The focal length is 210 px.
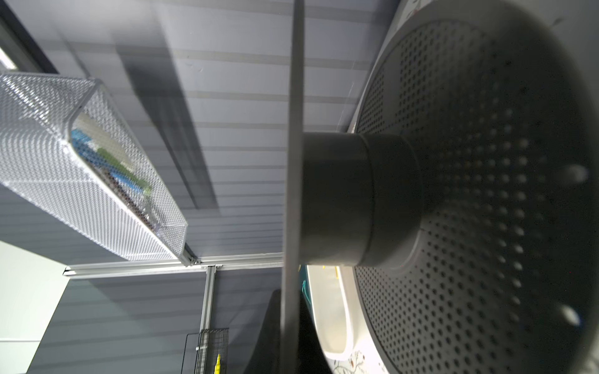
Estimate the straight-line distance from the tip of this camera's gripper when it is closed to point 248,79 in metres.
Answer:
0.298

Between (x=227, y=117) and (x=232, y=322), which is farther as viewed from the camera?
(x=232, y=322)

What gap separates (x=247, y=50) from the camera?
28.0 cm

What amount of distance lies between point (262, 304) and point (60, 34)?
0.911m

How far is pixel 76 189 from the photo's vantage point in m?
0.271

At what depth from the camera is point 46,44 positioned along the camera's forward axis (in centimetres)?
25.4

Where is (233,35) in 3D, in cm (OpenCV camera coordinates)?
(-6.9, -17.4, 26.5)

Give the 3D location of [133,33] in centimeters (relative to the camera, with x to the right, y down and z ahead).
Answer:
(-18.7, -16.9, 25.3)

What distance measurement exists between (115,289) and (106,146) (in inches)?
34.15

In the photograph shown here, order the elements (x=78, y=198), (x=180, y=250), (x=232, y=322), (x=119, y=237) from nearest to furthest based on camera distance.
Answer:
(x=78, y=198)
(x=119, y=237)
(x=180, y=250)
(x=232, y=322)

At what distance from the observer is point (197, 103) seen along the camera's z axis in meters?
0.335

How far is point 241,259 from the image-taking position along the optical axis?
94.1 cm

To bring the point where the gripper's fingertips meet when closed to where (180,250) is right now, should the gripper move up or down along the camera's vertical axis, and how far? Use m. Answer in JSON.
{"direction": "down", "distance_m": 0.112}

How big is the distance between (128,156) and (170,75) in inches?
5.12

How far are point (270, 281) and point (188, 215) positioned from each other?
491mm

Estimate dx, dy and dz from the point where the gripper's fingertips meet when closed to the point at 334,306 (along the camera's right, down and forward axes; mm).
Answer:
(78, 145, 257)

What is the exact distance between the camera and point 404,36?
0.096 metres

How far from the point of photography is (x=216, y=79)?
30.7 cm

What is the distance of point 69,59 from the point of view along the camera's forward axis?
0.879 feet

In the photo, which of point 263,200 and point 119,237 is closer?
point 119,237

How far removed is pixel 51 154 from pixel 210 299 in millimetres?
782

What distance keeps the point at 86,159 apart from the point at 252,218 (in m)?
0.465

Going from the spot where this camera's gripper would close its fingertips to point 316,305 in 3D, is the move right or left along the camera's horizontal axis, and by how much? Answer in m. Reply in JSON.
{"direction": "right", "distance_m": 0.048}

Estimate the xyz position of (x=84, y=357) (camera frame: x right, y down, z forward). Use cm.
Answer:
(-70.7, 57.0, 72.8)

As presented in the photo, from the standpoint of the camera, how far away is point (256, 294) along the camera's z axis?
89.2 centimetres

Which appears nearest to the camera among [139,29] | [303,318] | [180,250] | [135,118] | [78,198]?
[303,318]

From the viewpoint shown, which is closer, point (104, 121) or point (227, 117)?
point (104, 121)
